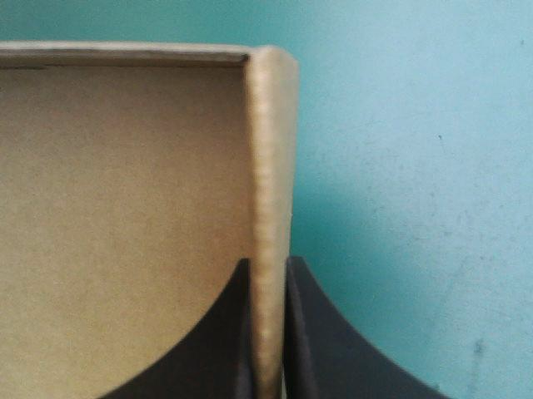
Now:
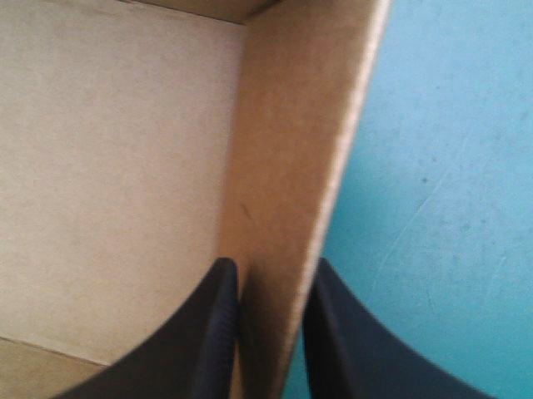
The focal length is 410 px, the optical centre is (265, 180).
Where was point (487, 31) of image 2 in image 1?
[354, 164]
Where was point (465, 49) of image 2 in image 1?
[344, 173]
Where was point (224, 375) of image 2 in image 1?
on the gripper
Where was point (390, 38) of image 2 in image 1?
[304, 168]
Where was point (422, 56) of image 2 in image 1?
[321, 177]
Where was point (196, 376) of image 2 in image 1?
on the gripper
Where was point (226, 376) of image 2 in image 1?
on the gripper
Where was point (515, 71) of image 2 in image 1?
[371, 184]
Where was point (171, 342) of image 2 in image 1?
on the gripper
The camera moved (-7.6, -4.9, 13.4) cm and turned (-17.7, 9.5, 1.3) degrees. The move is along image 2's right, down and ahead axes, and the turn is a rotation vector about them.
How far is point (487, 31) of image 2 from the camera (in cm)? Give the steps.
Match in image 1: (354, 164)
Lens distortion: small
Corrected for the turn = (354, 164) rotated by (17.7, -9.5, -1.3) degrees = (286, 32)
Parallax in x = 286 - 487 = -201 px
Pixels from centre = 286 - 265 = 21 px
Depth = (focal length · move right - pixels from centre · move ahead) / parallax = (410 · (-7.6) - 21 · 13.4) / (-201) = (-3116 - 281.4) / (-201) = -3397.4 / (-201) = 16.9 cm
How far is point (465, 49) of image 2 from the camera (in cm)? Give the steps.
Match in image 1: (344, 173)
Lens distortion: small
Corrected for the turn = (344, 173) rotated by (17.7, -9.5, -1.3) degrees = (275, 41)
Parallax in x = 275 - 465 = -190 px
Pixels from centre = 275 - 265 = 10 px
Depth = (focal length · move right - pixels from centre · move ahead) / parallax = (410 · (-7.6) - 10 · 13.4) / (-190) = (-3116 - 134) / (-190) = -3250 / (-190) = 17.1 cm
